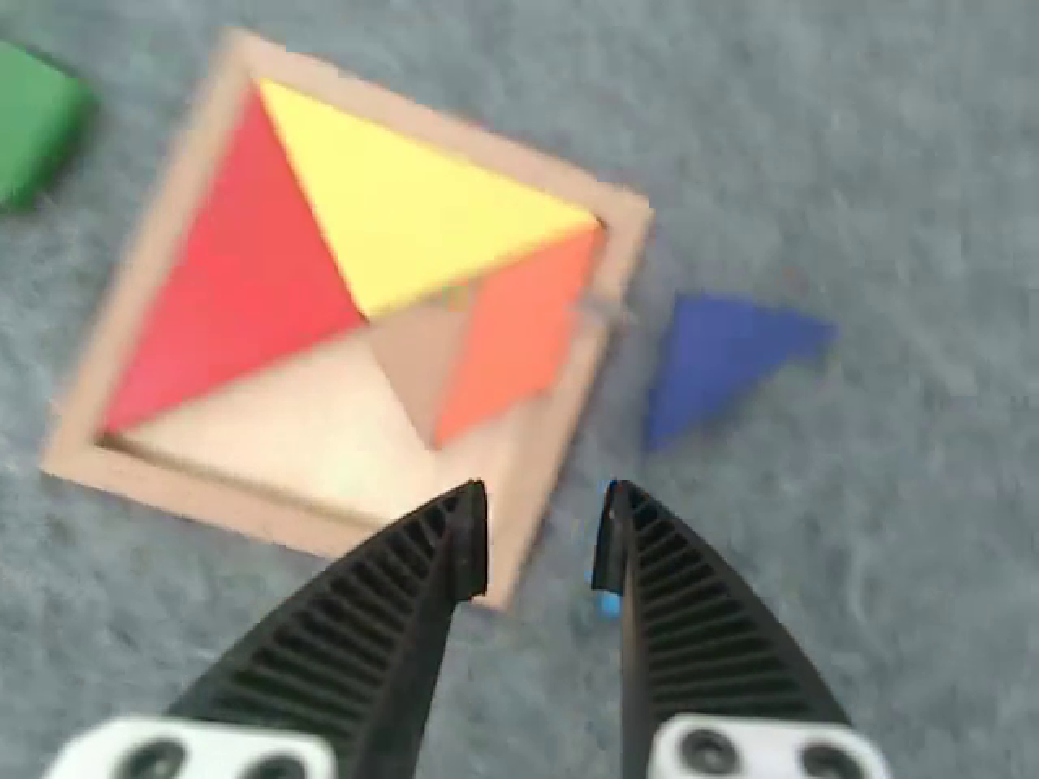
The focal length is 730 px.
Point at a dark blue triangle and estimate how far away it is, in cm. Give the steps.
Location: (721, 349)
Edge pixels: (683, 293), (742, 393)
Span in pixels = √((742 − 683)² + (393 − 293)²) = 116 px
Real span ≈ 3.5 cm
Depth = focal length × real span / span in pixels = 730 × 3.5 / 116 = 22.0 cm
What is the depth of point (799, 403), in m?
0.230
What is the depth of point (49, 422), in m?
0.194
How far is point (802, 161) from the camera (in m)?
0.235
